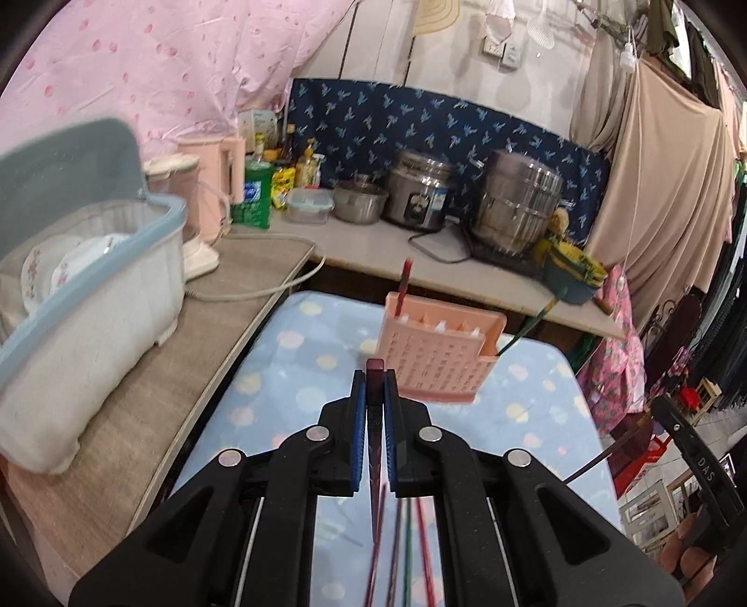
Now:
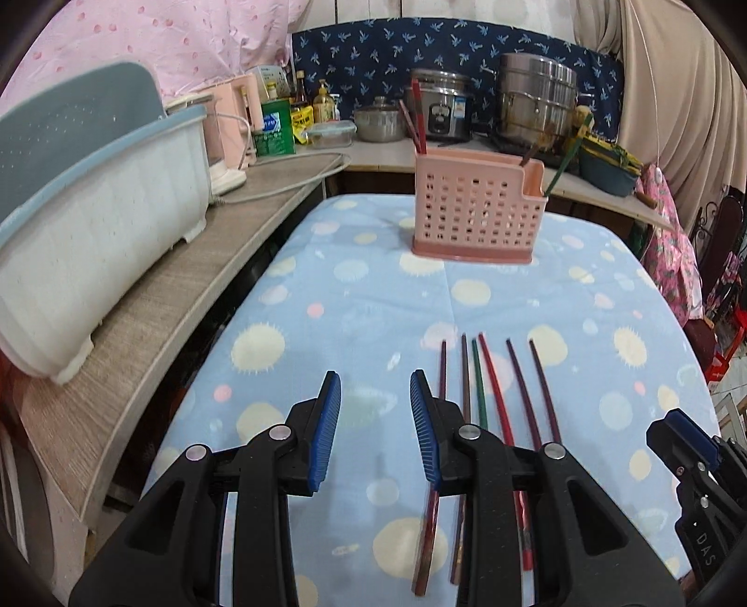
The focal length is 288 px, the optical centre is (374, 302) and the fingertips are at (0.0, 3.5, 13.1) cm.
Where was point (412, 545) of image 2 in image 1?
out of view
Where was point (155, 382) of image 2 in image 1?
[150, 502]
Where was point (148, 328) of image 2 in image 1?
[134, 447]
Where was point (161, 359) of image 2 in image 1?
[154, 486]
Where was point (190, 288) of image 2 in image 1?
[169, 412]
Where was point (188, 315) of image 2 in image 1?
[172, 447]
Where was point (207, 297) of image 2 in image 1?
[186, 428]
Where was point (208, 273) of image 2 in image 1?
[185, 399]
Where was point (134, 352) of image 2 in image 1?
[126, 470]
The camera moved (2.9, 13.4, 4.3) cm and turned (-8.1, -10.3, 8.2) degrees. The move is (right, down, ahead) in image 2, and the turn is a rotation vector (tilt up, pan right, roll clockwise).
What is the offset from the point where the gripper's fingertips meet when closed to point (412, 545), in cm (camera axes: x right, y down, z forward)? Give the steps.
In image 1: out of view, so can't triangulate
Depth by eye ≈ 14.9 cm
Right of the camera ≈ 2.7 cm
Down from the camera ≈ 17.3 cm
Offset = (right, down, depth) - fingertips = (2.7, 17.3, 14.9) - (0.0, 3.5, 13.1) = (2.7, 13.8, 1.8) cm
If I closed now, would that point be between the fingertips? no
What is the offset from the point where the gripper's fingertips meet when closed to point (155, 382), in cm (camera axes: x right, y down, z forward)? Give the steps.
In image 1: (150, 502)
Lens distortion: too large to triangulate
Depth by eye ≈ 19.1 cm
Right of the camera ≈ -19.3 cm
Down from the camera ≈ 7.0 cm
Offset = (right, down, depth) - fingertips = (-19.3, 7.0, 19.1) - (0.0, 3.5, 13.1) = (-19.3, 3.5, 6.0) cm
If I closed now, would that point be between the fingertips? no
